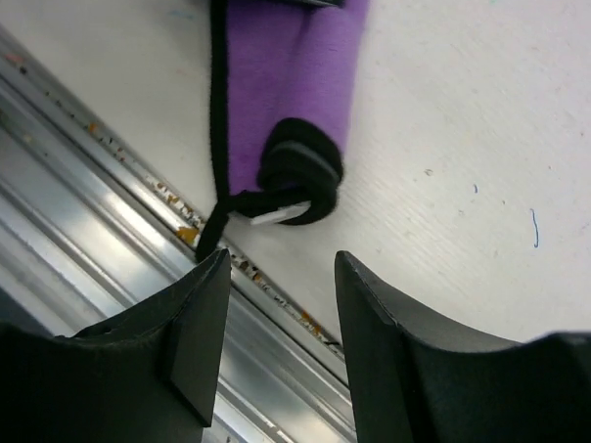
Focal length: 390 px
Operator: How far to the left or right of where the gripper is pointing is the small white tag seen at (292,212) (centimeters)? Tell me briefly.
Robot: 0.5 centimetres to the right or so.
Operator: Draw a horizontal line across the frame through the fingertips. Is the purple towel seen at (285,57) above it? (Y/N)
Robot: Y.
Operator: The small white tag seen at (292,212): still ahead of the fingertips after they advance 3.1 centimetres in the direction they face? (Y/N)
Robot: Y
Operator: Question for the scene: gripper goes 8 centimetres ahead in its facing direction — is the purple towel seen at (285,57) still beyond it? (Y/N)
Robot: Y
